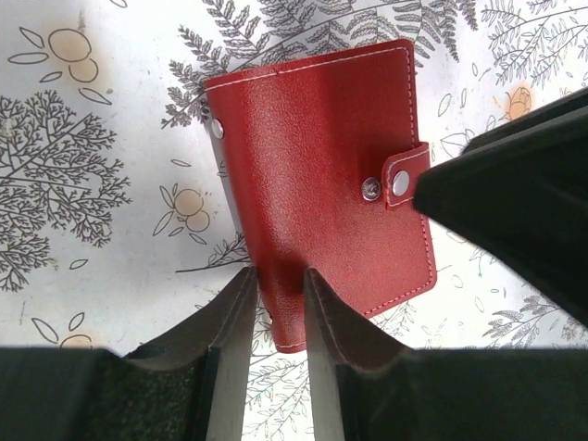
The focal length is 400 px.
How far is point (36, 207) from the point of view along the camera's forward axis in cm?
12.0

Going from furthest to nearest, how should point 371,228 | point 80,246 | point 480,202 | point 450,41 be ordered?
point 450,41 > point 371,228 > point 80,246 > point 480,202

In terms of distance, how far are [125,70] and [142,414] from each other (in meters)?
0.114

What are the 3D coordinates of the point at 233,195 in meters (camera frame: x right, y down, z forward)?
(-0.021, -0.009, 0.140)

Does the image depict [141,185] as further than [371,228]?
No

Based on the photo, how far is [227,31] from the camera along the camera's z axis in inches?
5.47

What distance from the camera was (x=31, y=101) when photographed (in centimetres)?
11.6

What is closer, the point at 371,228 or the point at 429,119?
the point at 371,228

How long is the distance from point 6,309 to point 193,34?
10.6 cm

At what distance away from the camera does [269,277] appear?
0.476ft

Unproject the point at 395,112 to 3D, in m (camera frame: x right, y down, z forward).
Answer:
(0.038, -0.040, 0.150)

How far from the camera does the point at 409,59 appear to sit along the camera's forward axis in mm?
148

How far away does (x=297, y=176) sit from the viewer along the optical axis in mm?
139

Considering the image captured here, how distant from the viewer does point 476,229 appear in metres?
0.106

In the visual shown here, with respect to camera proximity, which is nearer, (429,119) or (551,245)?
(551,245)

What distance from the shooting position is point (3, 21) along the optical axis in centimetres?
11.0

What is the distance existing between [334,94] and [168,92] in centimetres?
5.7

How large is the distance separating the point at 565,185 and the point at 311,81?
0.265 ft

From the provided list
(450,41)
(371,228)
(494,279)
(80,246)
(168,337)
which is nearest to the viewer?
(168,337)

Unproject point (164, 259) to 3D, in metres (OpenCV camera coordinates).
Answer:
(-0.046, 0.014, 0.140)

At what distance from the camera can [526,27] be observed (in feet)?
0.684

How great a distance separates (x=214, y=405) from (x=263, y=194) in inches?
3.14

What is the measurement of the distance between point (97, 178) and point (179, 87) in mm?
40
